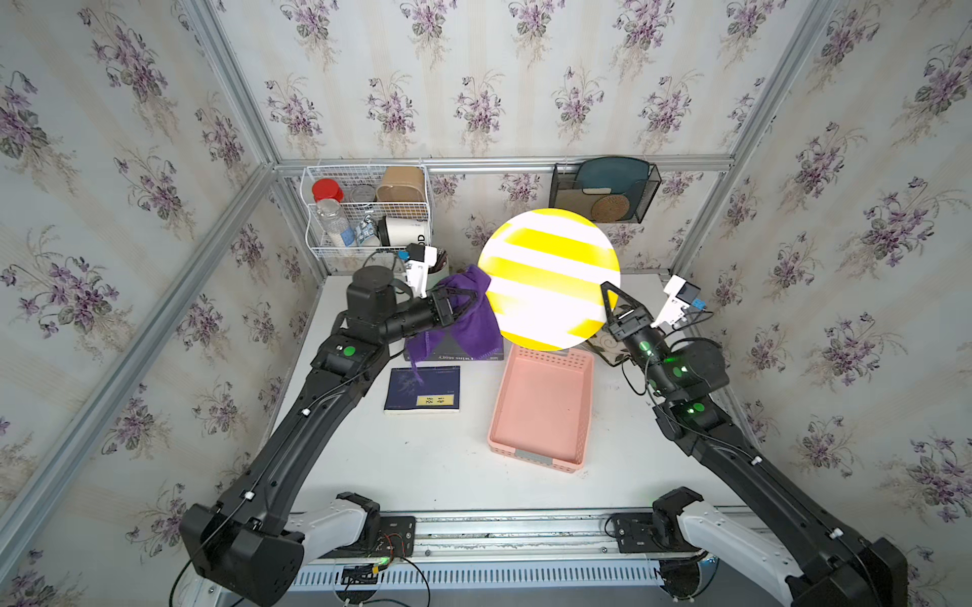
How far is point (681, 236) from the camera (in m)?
1.18
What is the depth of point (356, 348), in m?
0.51
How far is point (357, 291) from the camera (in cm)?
49.6
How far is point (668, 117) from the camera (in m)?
0.91
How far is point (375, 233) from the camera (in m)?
0.94
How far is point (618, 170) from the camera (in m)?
0.92
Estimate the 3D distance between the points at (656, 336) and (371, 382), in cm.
44.5
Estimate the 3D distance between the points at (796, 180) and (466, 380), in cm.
89.2
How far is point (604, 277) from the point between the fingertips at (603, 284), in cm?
1.2
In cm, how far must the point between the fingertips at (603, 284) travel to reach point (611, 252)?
5.6
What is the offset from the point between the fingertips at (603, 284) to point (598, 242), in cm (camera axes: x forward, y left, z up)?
-0.1, 0.8, 7.2
